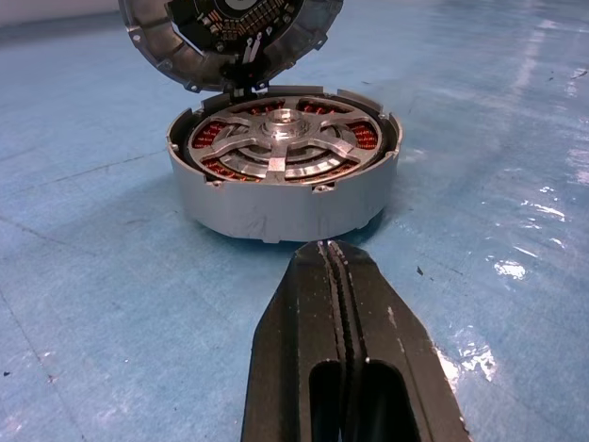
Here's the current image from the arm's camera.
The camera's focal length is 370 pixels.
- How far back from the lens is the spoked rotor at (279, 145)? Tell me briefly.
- The depth is 150 mm.
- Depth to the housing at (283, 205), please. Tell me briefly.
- Depth: 126 mm.
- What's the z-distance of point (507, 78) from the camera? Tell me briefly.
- The depth is 297 mm.
